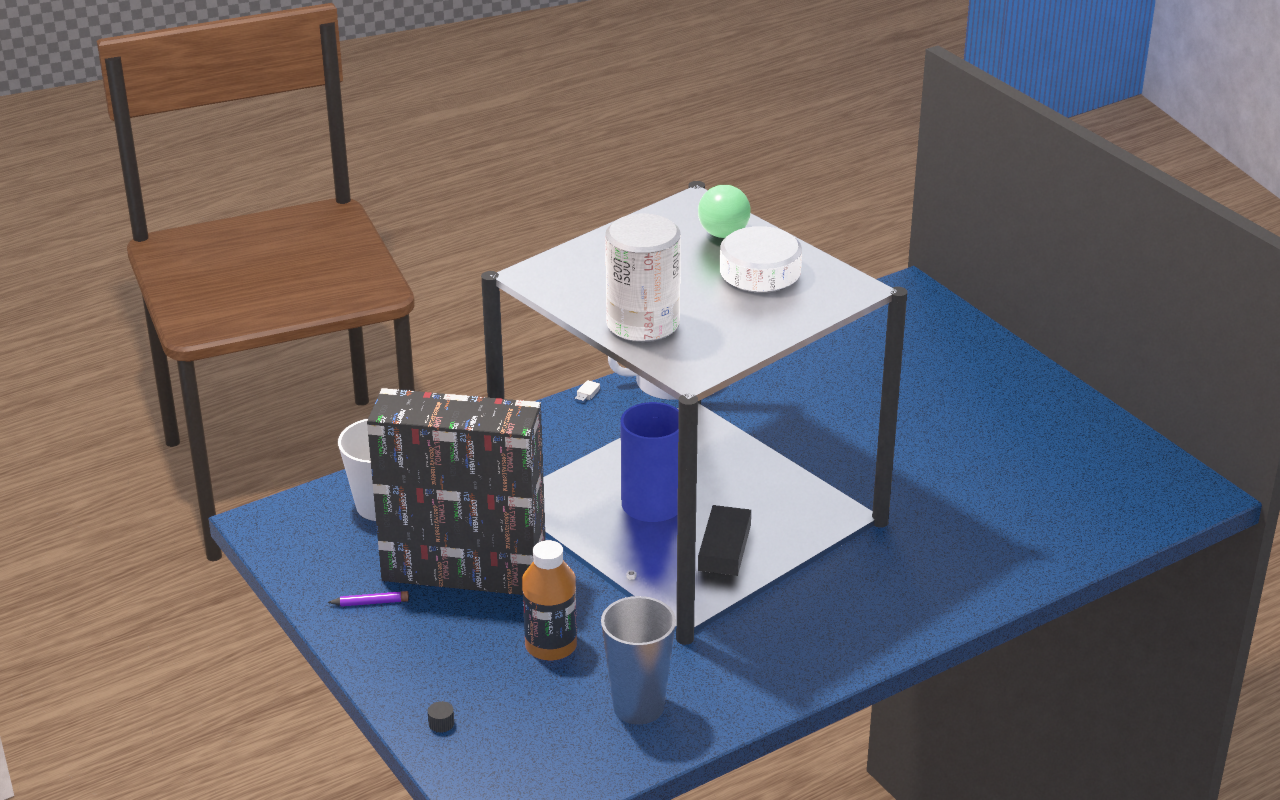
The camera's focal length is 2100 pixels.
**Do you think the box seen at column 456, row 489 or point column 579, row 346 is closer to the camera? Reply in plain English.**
The box seen at column 456, row 489 is nearer.

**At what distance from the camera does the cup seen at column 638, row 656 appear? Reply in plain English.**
About 2.02 m.

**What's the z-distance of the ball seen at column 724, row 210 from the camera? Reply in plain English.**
Roughly 2.23 m.

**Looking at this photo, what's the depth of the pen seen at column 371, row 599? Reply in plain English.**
Looks like 2.23 m.

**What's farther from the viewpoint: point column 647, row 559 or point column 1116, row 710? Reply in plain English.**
Point column 1116, row 710 is further away.

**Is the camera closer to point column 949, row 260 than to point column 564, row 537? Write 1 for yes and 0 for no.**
0

